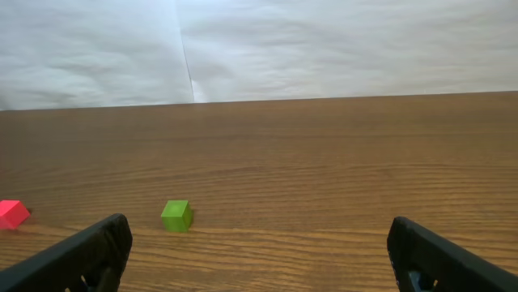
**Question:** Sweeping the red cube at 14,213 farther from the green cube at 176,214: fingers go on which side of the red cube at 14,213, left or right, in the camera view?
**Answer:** Right

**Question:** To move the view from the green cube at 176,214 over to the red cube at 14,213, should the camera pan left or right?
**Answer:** Left

